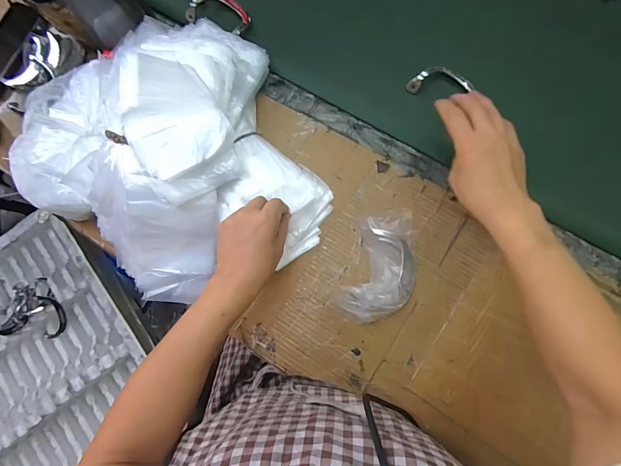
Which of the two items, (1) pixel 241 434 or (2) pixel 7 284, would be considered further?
(2) pixel 7 284

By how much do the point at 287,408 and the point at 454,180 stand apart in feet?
0.992

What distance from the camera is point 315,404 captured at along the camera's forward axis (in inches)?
13.02

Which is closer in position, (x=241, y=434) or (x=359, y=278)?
(x=241, y=434)

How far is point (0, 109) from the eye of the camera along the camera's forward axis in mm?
552

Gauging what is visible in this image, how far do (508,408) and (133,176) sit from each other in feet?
1.752

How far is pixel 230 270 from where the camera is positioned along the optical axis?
0.377m

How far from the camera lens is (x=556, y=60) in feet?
1.806

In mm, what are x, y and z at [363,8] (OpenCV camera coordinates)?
(85, -365, 584)

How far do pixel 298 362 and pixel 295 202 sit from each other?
0.213 meters

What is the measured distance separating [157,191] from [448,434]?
46.3cm

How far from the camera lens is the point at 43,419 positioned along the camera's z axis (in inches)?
26.15

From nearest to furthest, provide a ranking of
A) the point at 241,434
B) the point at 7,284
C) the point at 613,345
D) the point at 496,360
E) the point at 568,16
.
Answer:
1. the point at 241,434
2. the point at 613,345
3. the point at 496,360
4. the point at 568,16
5. the point at 7,284

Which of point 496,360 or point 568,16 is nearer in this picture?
point 496,360

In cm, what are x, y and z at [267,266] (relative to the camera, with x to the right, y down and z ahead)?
(-4.8, 3.7, 38.7)

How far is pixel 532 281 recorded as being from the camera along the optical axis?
0.346 m

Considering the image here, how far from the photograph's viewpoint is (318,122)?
0.520m

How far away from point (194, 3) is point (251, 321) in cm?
49.5

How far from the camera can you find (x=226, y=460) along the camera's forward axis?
24.9 centimetres

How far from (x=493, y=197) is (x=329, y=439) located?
28.4cm

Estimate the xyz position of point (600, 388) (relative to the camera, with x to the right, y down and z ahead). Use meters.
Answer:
(0.247, 0.133, 0.303)

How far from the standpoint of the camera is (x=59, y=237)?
28.91 inches

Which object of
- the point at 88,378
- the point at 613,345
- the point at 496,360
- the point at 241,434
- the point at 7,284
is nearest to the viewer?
the point at 241,434
